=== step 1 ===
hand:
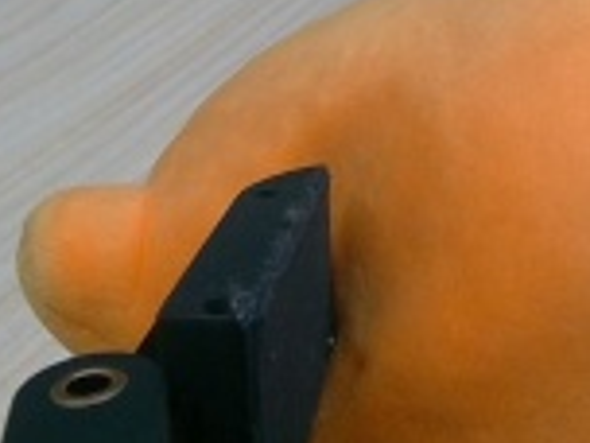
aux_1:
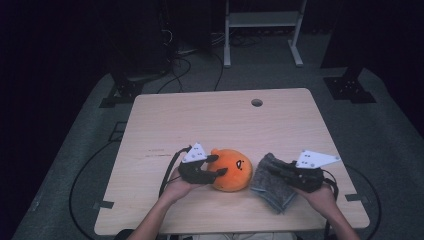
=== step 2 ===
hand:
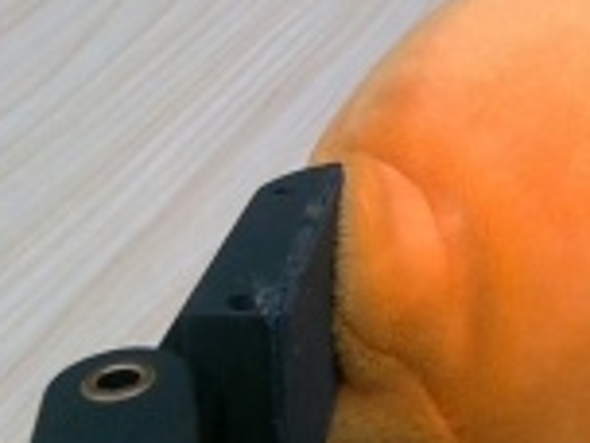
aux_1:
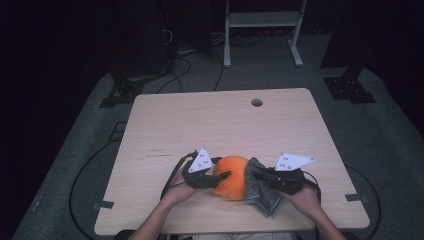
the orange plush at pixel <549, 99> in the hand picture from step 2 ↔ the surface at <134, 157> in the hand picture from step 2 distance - 18.0cm.
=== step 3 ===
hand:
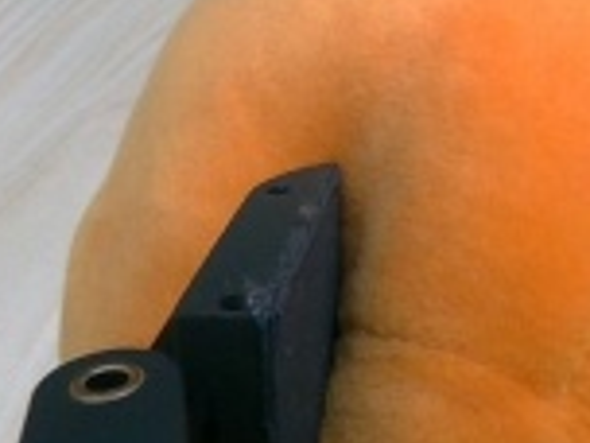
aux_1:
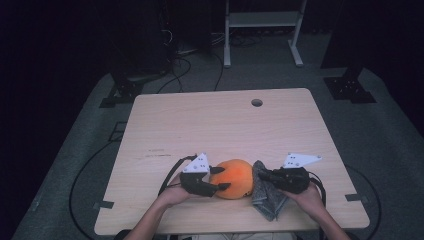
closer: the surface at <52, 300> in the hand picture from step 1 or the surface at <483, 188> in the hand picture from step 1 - The surface at <483, 188> in the hand picture from step 1.
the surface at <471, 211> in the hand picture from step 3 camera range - 8.6cm.
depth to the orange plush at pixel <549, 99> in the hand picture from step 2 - 10.1cm.
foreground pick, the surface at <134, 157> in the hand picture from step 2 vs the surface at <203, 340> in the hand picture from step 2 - The surface at <203, 340> in the hand picture from step 2.
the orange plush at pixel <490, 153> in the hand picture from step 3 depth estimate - 8.6cm.
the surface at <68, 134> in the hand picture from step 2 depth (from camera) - 27.8cm.
